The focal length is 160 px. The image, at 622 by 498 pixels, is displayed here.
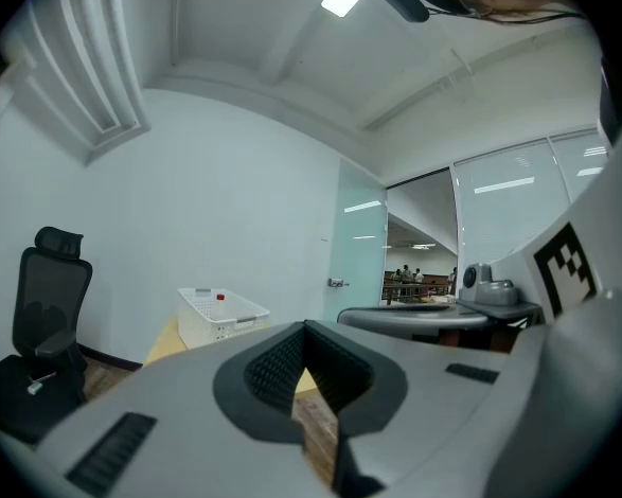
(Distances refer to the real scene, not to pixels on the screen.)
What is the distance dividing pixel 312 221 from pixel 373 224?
860mm

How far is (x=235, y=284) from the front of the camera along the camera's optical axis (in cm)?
118.8

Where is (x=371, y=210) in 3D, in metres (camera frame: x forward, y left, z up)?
(1.918, -0.763, 0.483)

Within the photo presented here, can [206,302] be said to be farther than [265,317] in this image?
Yes

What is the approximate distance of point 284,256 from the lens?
1406mm

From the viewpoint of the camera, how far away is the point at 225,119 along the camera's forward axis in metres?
1.096

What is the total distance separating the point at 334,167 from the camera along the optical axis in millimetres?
1719

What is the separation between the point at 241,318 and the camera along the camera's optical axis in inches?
18.75

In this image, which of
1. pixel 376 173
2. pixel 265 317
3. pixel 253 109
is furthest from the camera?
pixel 376 173

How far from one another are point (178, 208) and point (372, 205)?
2.038m

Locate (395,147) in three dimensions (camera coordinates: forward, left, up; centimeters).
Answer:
(197.0, -126.9, 148.4)

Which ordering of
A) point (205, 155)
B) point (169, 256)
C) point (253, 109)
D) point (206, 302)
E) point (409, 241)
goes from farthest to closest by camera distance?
point (409, 241) > point (253, 109) > point (205, 155) > point (169, 256) > point (206, 302)

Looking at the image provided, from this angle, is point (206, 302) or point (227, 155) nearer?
point (206, 302)

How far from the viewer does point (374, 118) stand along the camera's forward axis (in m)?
1.907

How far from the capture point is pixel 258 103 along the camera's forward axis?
138.0 cm

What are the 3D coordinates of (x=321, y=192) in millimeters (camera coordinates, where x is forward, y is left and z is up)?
(1622, -114, 597)

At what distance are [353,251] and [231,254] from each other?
1.234 meters

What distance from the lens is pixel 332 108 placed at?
1899 mm

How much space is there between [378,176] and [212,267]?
2.454m

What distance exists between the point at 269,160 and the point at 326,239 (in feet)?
3.154

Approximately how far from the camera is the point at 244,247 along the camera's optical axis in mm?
1227

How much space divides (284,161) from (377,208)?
1.306 m

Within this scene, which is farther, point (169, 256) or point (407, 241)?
point (407, 241)
